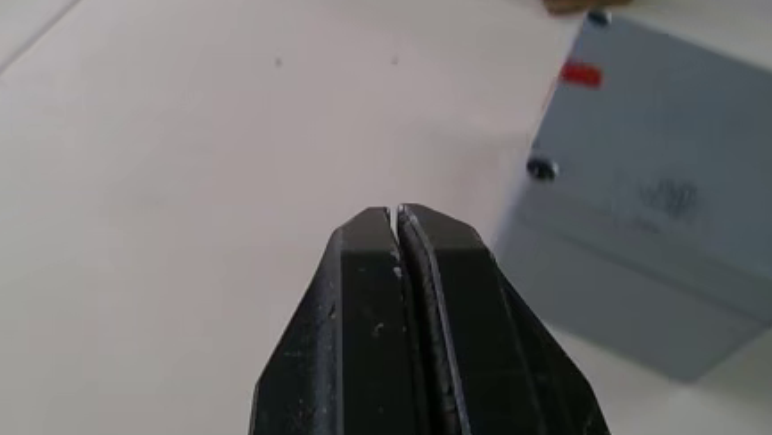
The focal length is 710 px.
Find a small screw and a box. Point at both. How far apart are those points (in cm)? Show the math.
Small screw: at (542, 168), depth ~ 18.0 cm
Box: at (660, 234), depth ~ 16.8 cm
Gap across the image ~ 3.0 cm
Depth gap = 18.0 - 16.8 = 1.2 cm
Total distance = sqrt(gap across the image**2 + depth gap**2) = sqrt(3.0**2 + 1.2**2) = 3.2 cm
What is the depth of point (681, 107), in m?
0.197
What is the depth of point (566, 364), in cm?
6.6
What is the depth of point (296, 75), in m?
0.270
